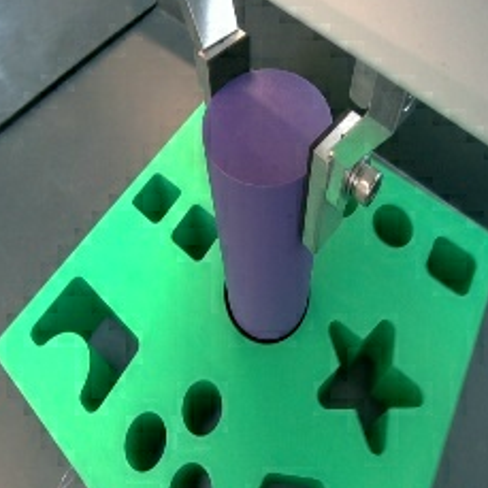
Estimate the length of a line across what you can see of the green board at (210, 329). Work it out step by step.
Actual size ≈ 24.6 cm
Endpoints: (49, 279), (454, 406)
Apparent size = sqrt((454 - 49)^2 + (406 - 279)^2) = 424 px
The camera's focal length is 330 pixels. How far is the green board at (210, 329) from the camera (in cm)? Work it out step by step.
Depth = focal length * actual size / apparent size = 330 * 24.6 / 424 = 19.1 cm
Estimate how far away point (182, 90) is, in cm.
35.7
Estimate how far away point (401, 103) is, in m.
0.093
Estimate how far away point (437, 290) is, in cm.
20.2
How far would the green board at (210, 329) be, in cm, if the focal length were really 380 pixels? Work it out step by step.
Depth = focal length * actual size / apparent size = 380 * 24.6 / 424 = 22.0 cm
